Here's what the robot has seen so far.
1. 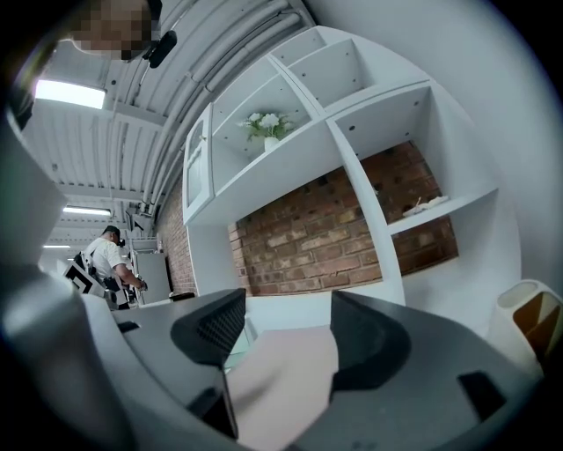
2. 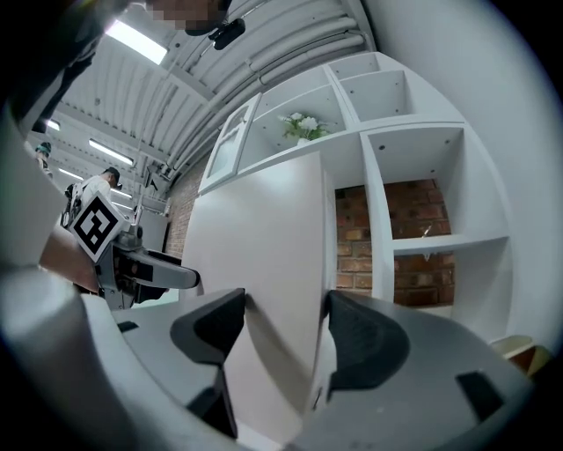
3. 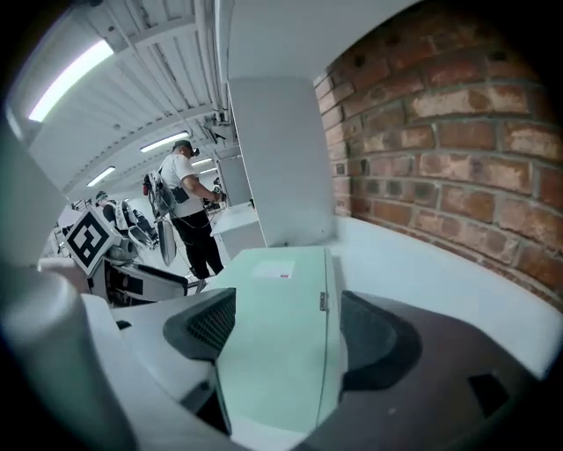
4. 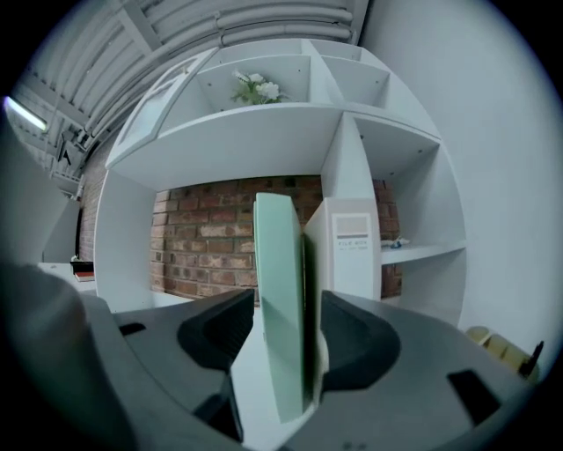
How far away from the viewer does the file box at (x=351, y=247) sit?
12.3 centimeters
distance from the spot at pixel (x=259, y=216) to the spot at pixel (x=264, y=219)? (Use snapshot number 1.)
4.2 centimeters
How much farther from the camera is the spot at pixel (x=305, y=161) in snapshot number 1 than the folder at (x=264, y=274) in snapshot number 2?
26.9 centimeters
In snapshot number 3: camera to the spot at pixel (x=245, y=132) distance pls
26.7 centimeters
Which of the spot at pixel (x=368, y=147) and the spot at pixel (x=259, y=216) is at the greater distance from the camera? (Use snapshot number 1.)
the spot at pixel (x=259, y=216)
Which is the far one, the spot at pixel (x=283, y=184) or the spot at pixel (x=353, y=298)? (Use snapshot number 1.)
the spot at pixel (x=283, y=184)
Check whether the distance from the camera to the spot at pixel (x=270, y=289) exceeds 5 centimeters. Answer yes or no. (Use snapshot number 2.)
yes
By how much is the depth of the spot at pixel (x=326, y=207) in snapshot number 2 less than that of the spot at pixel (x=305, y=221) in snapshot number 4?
36.4 centimeters
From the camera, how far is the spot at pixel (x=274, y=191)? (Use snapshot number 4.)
48.2 centimeters
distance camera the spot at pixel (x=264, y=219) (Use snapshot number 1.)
69.9 centimeters
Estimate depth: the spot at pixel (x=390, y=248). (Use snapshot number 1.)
17.6 centimeters
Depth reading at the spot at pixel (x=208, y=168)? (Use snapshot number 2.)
60.1 centimeters
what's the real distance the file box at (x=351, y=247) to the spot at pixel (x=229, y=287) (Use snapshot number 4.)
46.1 centimeters
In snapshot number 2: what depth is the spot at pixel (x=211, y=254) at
12.8 centimeters
